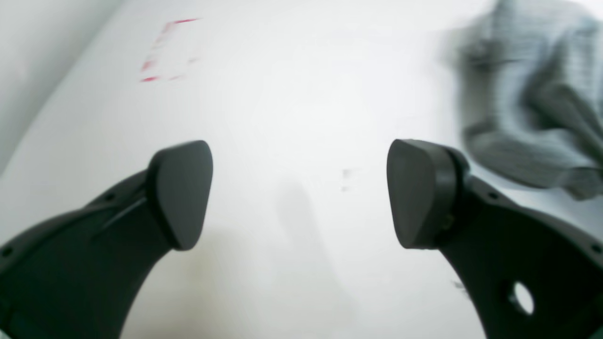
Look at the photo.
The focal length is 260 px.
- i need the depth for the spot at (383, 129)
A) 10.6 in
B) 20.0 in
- A)
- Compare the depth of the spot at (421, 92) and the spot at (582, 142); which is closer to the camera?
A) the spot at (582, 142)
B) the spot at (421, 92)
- A)
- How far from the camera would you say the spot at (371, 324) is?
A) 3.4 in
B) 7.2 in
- B)
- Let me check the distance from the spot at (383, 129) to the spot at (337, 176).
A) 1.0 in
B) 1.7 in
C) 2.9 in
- C)
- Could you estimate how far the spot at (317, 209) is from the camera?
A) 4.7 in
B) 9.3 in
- B)
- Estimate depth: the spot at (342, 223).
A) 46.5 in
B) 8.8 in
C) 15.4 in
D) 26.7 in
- B)
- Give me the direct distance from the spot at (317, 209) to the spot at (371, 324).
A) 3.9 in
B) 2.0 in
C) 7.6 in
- A)
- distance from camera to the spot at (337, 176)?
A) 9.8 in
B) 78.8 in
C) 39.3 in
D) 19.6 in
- A)
